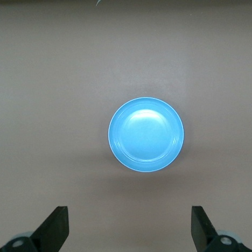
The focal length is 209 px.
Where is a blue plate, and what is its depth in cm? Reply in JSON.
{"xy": [146, 135], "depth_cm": 56.6}
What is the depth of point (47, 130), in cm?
57.0
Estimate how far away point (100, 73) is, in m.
0.555
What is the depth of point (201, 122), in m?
0.567
